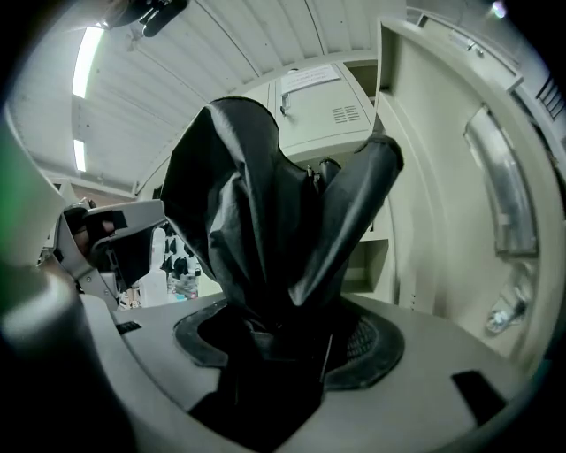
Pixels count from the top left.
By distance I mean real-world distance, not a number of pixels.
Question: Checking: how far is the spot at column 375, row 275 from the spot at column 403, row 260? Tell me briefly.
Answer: Somewhere around 25.4cm.

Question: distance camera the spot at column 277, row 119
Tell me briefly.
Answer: Depth: 37.2cm.

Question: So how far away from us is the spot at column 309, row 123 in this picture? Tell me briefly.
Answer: Looks like 32.3cm.

